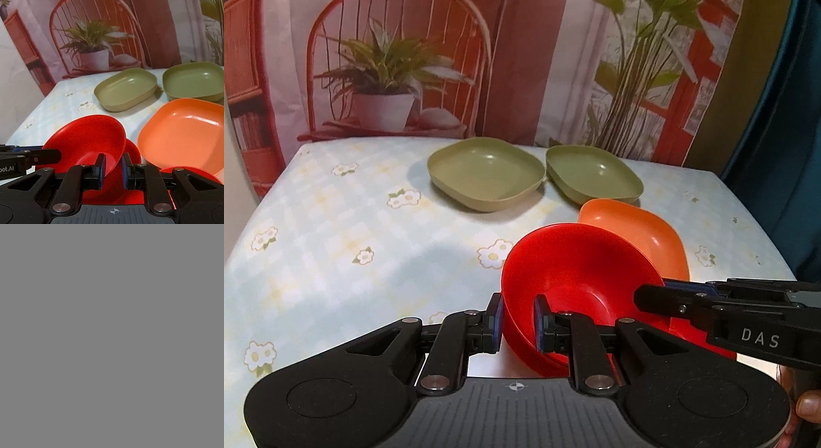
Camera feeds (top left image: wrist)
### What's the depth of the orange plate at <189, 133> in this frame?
around 26.2 cm

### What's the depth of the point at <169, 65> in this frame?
around 55.9 cm

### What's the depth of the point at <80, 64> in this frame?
around 74.5 cm

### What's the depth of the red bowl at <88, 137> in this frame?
around 21.1 cm

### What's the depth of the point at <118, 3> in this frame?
around 47.7 cm

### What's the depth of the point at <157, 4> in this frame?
around 42.7 cm

